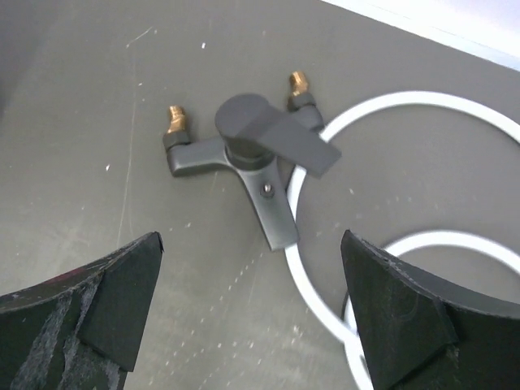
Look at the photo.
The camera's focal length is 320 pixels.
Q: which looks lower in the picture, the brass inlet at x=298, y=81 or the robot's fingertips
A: the robot's fingertips
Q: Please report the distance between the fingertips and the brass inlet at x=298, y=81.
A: about 27 centimeters
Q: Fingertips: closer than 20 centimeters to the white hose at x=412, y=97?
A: no
